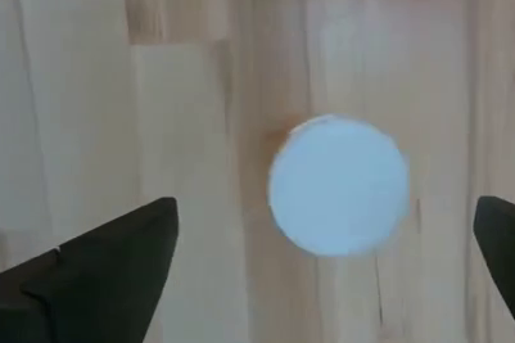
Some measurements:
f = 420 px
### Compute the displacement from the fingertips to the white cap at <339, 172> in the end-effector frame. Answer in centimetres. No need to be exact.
1 cm to the right, then 0 cm up, then 2 cm forward

